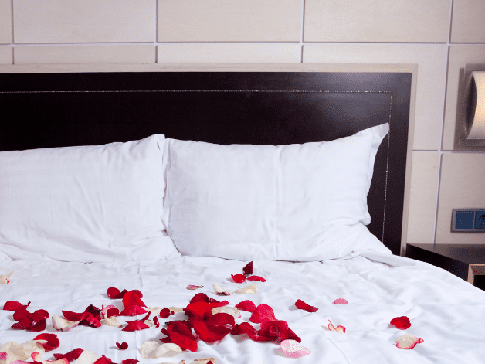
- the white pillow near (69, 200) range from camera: 1.86 metres.
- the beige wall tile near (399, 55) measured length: 0.51 metres.
